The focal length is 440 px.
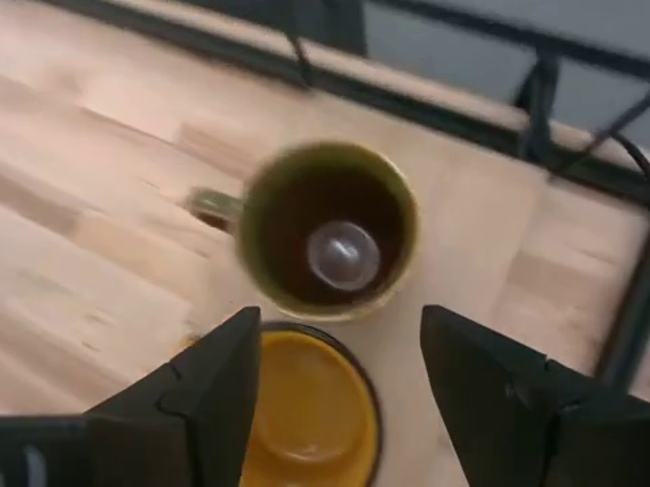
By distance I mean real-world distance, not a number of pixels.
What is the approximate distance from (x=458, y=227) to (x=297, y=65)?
21.2cm

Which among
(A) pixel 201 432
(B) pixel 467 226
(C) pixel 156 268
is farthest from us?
(C) pixel 156 268

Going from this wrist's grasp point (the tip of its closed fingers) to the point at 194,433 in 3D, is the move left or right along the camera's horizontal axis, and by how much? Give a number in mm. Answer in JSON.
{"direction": "left", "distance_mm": 22}

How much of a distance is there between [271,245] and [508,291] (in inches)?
7.97

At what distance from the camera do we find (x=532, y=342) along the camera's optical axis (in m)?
0.356

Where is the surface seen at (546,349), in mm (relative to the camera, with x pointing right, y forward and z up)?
(173, 354, -83)

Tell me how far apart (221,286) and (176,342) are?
0.216 ft

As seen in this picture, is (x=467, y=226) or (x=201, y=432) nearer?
(x=201, y=432)

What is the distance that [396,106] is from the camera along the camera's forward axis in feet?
1.234

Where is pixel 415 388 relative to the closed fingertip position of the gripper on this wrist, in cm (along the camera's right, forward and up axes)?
(6.0, 20.6, -8.5)

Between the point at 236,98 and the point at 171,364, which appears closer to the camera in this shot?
the point at 171,364

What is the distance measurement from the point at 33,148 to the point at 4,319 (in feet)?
0.599

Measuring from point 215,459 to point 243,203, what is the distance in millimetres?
193

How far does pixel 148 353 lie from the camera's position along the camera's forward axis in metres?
0.394

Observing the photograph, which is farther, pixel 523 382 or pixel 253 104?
pixel 253 104

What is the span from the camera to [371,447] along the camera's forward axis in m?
0.313

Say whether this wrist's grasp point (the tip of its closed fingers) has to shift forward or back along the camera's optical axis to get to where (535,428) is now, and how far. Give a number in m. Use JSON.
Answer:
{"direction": "back", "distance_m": 0.045}

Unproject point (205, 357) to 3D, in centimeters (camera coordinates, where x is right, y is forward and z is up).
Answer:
(-2.1, 7.5, -2.0)

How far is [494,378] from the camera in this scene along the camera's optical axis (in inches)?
2.94

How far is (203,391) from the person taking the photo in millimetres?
63

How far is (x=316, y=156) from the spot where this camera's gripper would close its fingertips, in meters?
0.159

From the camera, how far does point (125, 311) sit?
40.4 cm

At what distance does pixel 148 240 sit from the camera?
413mm

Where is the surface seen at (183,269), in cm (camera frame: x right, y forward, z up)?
(-13.2, 40.3, -2.5)

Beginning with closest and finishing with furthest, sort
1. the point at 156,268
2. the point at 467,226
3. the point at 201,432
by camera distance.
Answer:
the point at 201,432 < the point at 467,226 < the point at 156,268

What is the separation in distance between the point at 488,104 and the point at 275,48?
0.201 metres

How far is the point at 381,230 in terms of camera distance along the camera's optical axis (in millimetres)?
331
